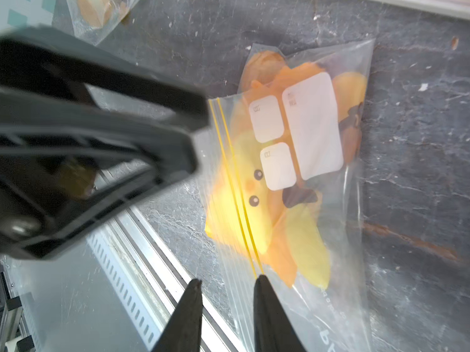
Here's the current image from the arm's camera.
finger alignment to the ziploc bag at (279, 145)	0.043 m right and 0.033 m up.
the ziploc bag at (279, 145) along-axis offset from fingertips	0.101 m.
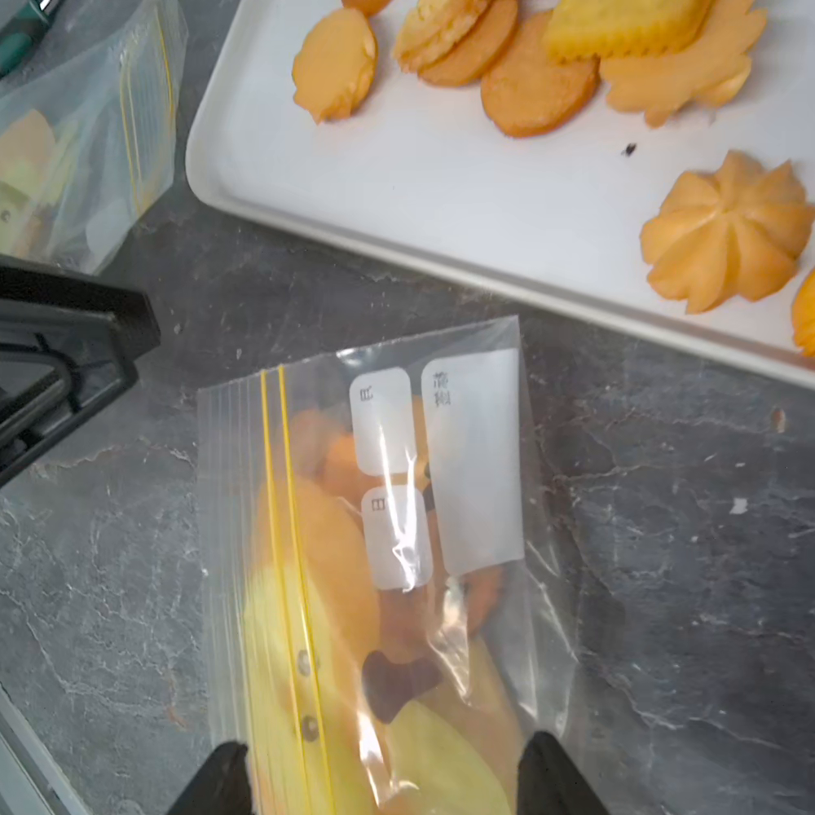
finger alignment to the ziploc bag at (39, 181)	0.221 m left and 0.087 m up.
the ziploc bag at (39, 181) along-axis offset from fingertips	0.331 m.
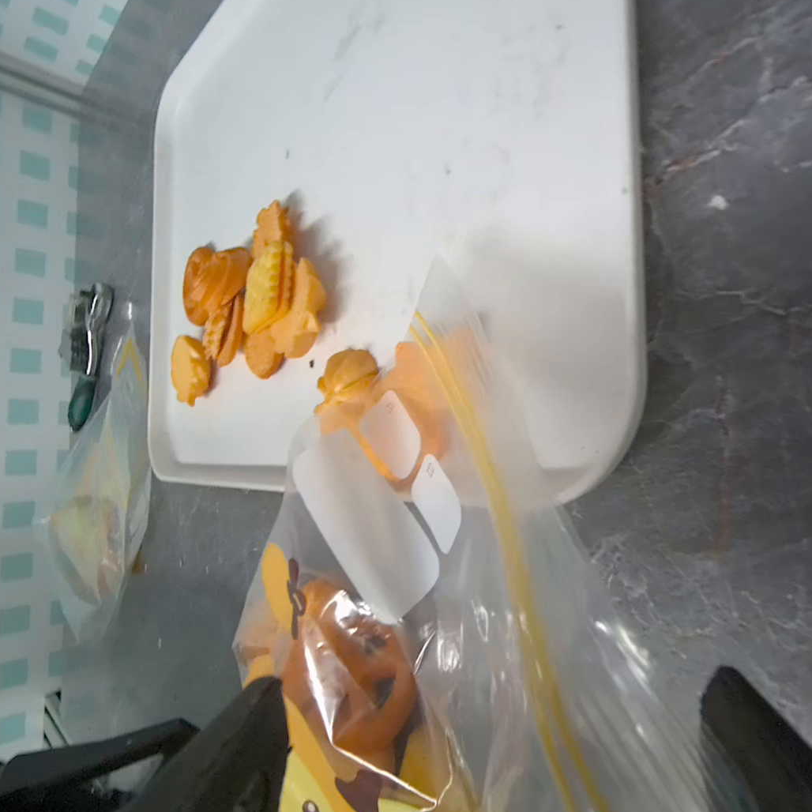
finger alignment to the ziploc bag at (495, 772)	0.002 m right and 0.065 m down.
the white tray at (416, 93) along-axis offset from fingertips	0.185 m.
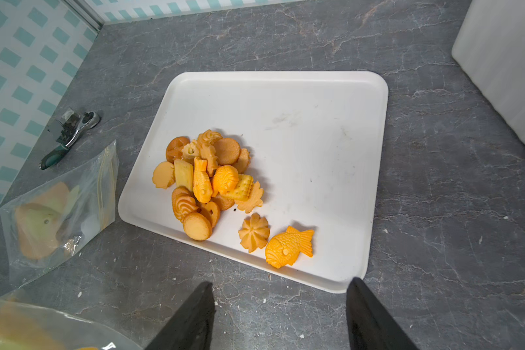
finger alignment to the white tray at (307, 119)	0.042 m right and 0.010 m up.
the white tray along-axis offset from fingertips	0.262 m.
